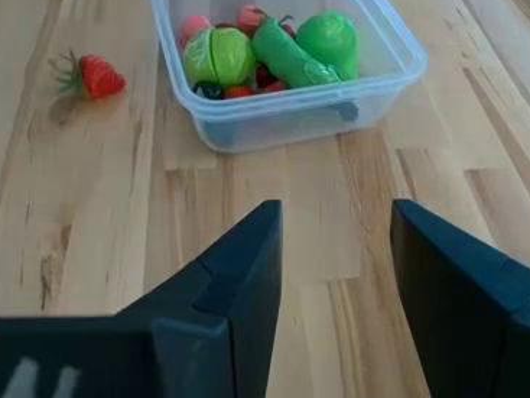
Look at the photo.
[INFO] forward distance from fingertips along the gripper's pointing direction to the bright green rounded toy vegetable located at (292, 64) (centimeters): 24.3
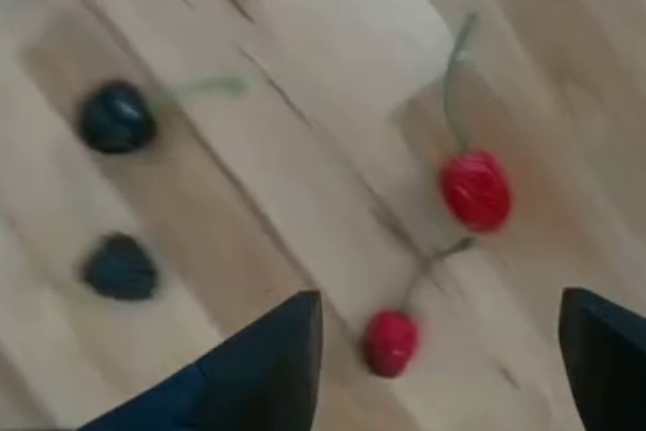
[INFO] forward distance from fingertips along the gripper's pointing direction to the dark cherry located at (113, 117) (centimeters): 9.1
